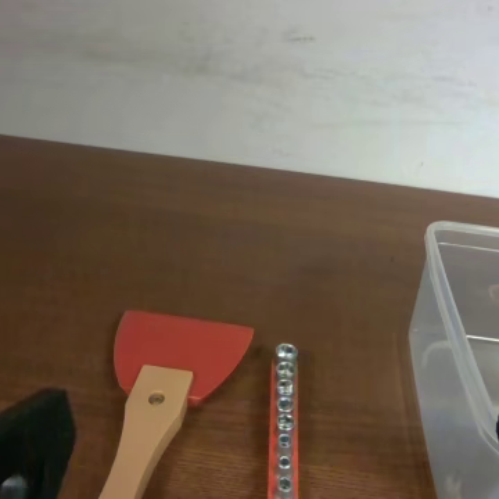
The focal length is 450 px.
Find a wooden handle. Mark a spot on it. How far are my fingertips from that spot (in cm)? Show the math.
Where the fingertips would meet: at (284, 409), depth ≈ 9.5 cm
Wooden handle: at (157, 399), depth ≈ 27.7 cm
Ahead = object depth - fingertip depth = 27.7 - 9.5 = 18.2 cm
Right of the fingertips ≈ -8.0 cm
Down from the fingertips ≈ 5.8 cm
Total distance = sqrt(ahead^2 + right^2 + down^2) = sqrt(18.2^2 + (-8.0)^2 + 5.8^2) = 20.7 cm
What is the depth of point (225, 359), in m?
0.309
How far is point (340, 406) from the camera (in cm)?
30.3
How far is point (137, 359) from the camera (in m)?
0.298
